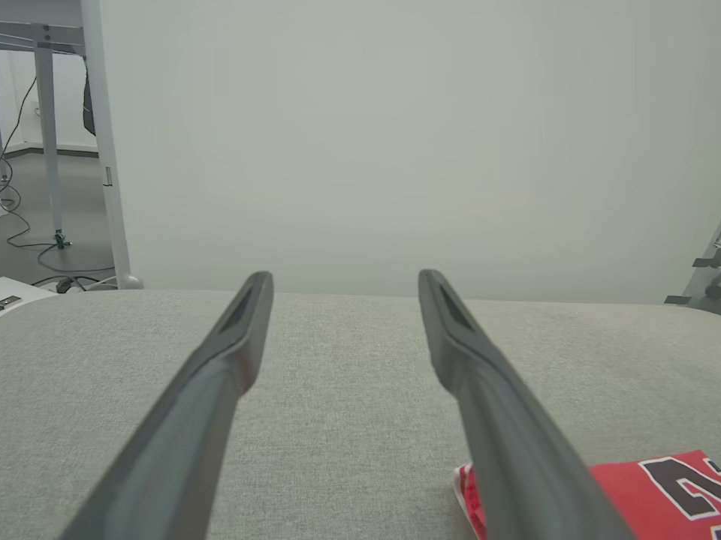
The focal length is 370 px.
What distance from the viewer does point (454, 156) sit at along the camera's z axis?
1.975ft

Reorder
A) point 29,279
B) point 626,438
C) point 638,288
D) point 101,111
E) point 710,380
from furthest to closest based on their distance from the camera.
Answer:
point 29,279, point 638,288, point 101,111, point 710,380, point 626,438

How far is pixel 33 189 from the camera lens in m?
1.587

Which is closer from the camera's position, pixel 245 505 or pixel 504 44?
pixel 245 505

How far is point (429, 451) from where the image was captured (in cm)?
26.9

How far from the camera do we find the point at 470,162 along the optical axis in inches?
23.97

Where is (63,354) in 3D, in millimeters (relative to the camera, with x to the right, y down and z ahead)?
(-263, 76, 301)

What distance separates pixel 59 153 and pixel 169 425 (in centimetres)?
287.7

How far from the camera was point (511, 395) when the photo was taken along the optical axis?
0.239 feet

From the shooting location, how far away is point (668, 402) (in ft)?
1.175

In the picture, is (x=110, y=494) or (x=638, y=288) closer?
(x=110, y=494)

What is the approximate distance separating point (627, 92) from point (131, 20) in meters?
0.758

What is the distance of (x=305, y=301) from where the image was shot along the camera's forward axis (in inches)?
17.52

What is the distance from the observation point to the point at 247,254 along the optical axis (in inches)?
25.32

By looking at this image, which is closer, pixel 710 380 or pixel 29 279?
pixel 710 380

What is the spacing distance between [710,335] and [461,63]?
512 mm

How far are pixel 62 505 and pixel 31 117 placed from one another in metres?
2.730

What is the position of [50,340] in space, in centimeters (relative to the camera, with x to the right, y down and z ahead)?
(-29.0, 6.7, 31.6)

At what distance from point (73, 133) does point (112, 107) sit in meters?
2.128

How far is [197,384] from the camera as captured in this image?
0.233 ft

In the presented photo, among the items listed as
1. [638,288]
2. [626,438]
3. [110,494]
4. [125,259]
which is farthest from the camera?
[638,288]

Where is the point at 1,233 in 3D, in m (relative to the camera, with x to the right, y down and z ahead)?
(-1.273, -0.127, 1.157)

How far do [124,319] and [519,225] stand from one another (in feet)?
2.041
